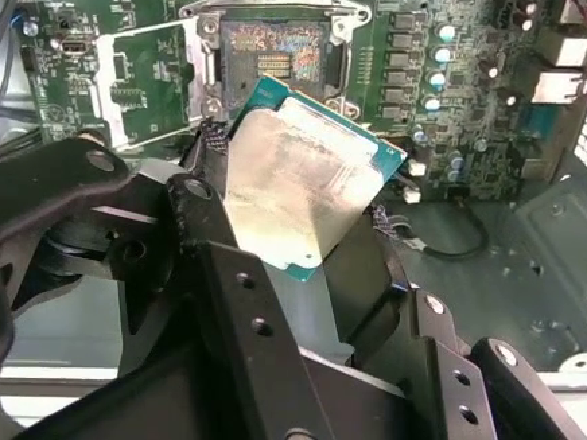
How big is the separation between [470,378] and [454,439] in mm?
20

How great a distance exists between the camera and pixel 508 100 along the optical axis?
31.0 cm

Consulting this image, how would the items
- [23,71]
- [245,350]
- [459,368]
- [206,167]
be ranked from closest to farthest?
[245,350], [459,368], [206,167], [23,71]

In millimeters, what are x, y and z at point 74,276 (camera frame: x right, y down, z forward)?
(-42, 11, 98)

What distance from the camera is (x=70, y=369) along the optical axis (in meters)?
0.224

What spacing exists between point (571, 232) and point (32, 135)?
316mm

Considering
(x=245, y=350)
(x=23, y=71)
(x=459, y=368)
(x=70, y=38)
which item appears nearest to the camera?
(x=245, y=350)

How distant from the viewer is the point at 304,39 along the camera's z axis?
0.292 m

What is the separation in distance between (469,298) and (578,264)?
0.180 feet

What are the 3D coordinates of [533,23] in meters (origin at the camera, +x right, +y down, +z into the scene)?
(0.127, -0.105, 0.294)

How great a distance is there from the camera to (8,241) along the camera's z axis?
0.244 ft

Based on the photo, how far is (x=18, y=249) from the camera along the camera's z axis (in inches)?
3.11

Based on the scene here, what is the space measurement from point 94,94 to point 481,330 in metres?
0.248

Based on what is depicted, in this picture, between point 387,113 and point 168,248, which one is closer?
point 168,248

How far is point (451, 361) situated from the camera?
3.85 inches

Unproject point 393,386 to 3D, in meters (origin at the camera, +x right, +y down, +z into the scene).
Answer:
(0.017, 0.029, 0.095)

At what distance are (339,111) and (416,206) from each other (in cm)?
8.7

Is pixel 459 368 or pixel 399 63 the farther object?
pixel 399 63

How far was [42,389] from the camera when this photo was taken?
22.9 centimetres

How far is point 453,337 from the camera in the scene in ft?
0.369

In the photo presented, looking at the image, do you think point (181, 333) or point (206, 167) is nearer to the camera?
point (181, 333)

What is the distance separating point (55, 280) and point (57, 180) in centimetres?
1.9

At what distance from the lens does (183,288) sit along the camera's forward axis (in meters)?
0.090
